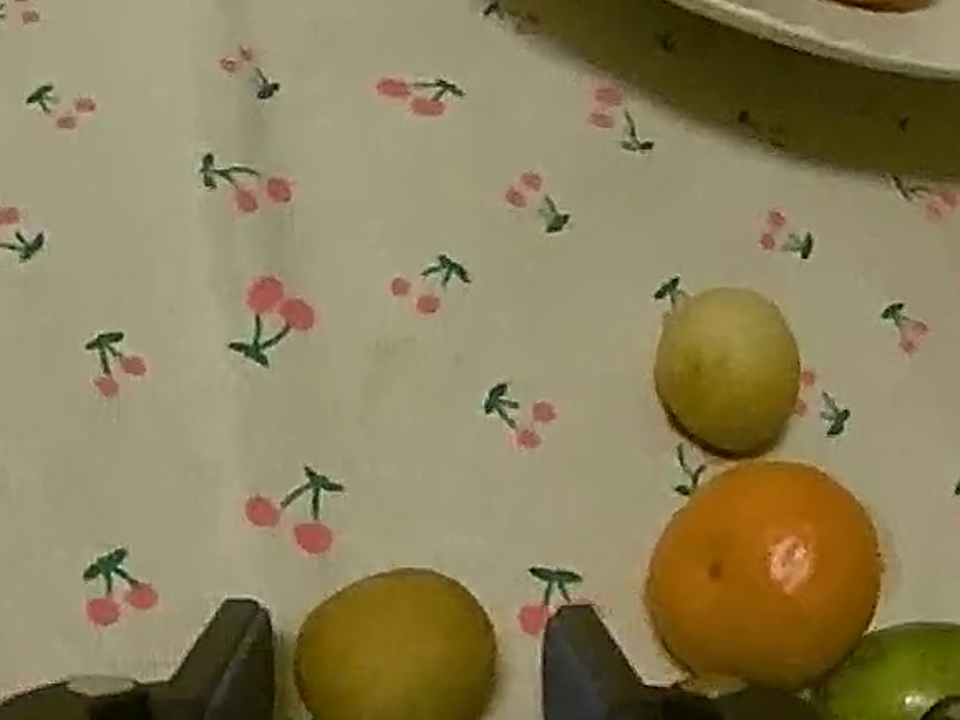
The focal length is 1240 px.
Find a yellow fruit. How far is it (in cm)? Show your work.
Location: (725, 352)
Opposite edges: (654, 372), (800, 372)
Apparent span = 800 - 654 = 146 px
Real span ≈ 2.5 cm
Depth = focal length * real span / apparent span = 1240 * 2.5 / 146 = 21.2 cm
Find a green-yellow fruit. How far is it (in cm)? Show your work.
Location: (393, 651)
Opposite edges: (301, 698), (494, 633)
Apparent span = sqrt((494 - 301)^2 + (698 - 633)^2) = 204 px
Real span ≈ 2.8 cm
Depth = focal length * real span / apparent span = 1240 * 2.8 / 204 = 17.0 cm
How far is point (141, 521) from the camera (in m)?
0.181
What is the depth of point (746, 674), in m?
0.168
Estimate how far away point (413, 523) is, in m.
0.191
